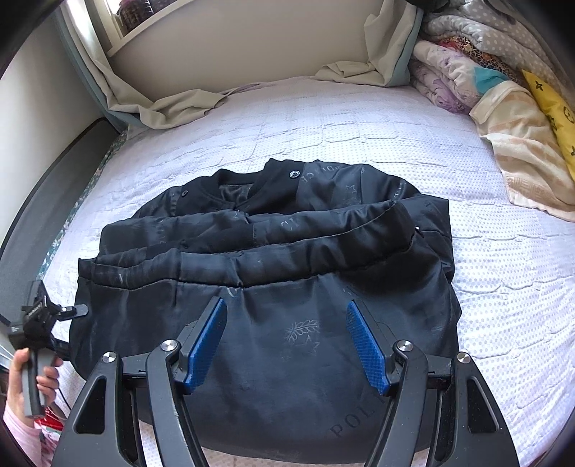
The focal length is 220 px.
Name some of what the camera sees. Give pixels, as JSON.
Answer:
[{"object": "bed", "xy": [503, 287]}, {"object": "yellow patterned cushion", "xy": [553, 108]}]

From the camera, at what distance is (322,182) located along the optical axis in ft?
0.85

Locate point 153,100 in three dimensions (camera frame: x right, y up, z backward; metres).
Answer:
(-0.581, 0.660, -0.715)

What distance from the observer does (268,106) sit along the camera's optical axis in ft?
1.75

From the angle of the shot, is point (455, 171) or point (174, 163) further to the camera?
point (174, 163)

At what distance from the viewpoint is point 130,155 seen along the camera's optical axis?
0.66m

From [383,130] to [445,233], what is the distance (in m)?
0.27

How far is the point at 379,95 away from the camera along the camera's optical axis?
1.464ft

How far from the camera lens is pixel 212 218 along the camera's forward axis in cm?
24.5

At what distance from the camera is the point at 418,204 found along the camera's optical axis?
187 millimetres

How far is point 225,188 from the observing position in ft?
1.11

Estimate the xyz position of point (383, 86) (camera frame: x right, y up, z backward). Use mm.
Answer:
(294, 466, -476)

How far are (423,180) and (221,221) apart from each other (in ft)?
0.90

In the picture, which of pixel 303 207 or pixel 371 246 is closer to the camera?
pixel 371 246

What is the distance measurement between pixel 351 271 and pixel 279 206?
0.14 meters

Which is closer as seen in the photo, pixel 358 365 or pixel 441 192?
pixel 358 365

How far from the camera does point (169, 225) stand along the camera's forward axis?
0.26 metres

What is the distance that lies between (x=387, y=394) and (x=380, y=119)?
474mm
